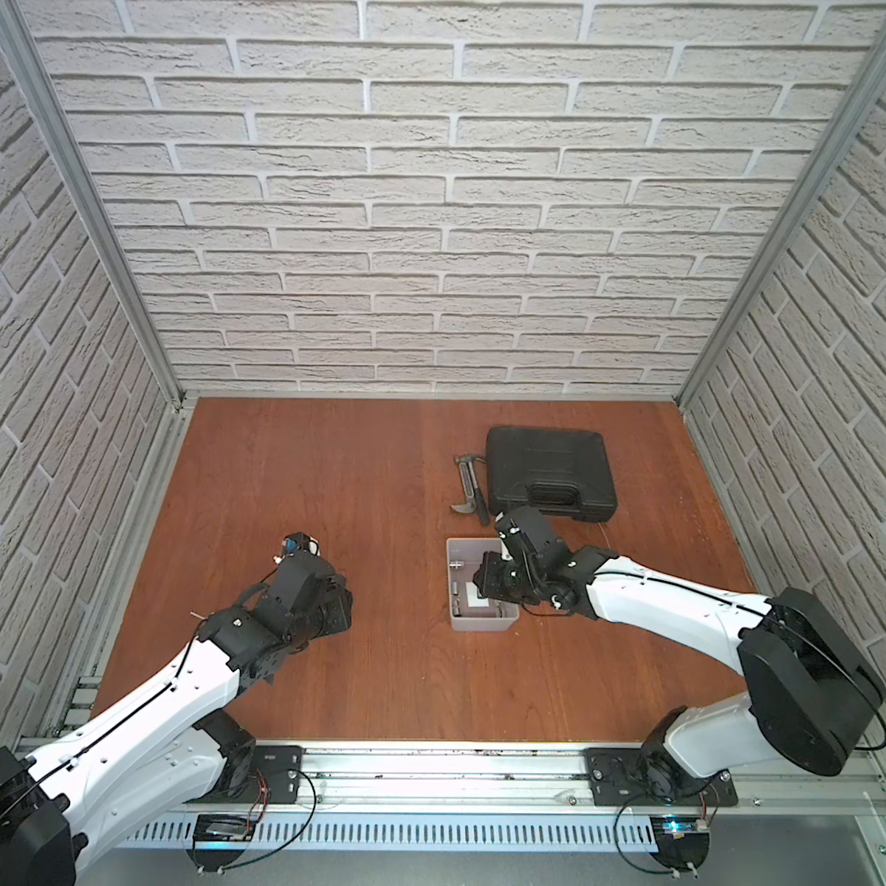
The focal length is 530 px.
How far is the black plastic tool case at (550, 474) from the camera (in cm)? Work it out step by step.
Edges: (486, 470), (613, 477)
True span: about 24.1 cm
Apparent span = sqrt((613 - 486)^2 + (477 - 470)^2) = 127 px
Depth = focal length * true span / apparent span = 530 * 24.1 / 127 = 100.6 cm
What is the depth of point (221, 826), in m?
0.720
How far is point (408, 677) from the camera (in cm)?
84.7
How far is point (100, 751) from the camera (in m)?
0.451
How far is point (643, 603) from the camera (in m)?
0.559
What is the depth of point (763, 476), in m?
1.001
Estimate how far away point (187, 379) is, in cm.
123.8
